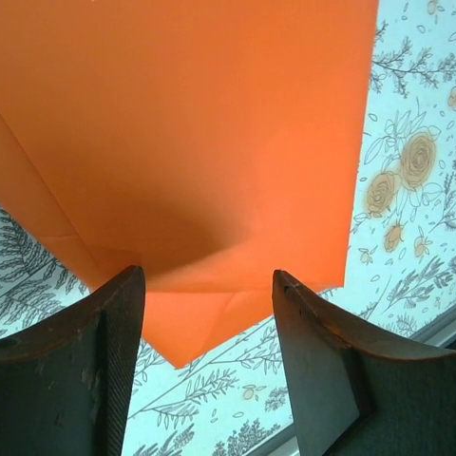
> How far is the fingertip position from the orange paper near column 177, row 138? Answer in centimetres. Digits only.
6.0
